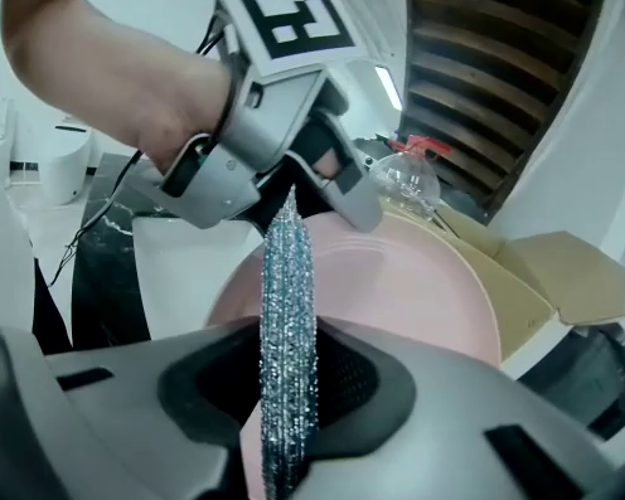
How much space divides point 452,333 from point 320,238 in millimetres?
181

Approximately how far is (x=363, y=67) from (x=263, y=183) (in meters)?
3.650

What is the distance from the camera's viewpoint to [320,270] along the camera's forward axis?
163mm

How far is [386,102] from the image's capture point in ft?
9.827

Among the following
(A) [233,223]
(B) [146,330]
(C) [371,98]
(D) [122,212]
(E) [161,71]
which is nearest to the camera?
(E) [161,71]

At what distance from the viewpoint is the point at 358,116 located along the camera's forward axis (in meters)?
2.920

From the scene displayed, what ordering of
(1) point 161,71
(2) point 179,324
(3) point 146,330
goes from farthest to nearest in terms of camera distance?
1. (2) point 179,324
2. (3) point 146,330
3. (1) point 161,71

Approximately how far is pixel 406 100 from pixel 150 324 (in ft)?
8.024

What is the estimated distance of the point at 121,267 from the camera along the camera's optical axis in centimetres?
19.4

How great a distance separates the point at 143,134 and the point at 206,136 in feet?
0.154

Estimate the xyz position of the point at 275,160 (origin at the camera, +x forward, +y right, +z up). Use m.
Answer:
(0.099, -0.021, 0.050)

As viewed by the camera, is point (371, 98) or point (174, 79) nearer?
point (174, 79)

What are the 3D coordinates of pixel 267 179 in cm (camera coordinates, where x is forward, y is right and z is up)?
(14.3, -3.6, 5.7)

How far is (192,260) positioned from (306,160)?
0.957ft

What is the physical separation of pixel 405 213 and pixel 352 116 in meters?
3.401

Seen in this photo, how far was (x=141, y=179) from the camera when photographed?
0.294 ft

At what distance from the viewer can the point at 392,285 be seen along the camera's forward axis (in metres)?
0.185

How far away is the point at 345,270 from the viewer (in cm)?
17.2

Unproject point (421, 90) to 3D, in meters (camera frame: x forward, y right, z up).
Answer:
(1.320, 1.083, 1.466)

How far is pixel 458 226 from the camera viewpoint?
67.8 centimetres

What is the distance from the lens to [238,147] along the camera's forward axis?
0.094 meters

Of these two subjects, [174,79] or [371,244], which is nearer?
[174,79]

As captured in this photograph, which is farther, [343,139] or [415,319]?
[415,319]
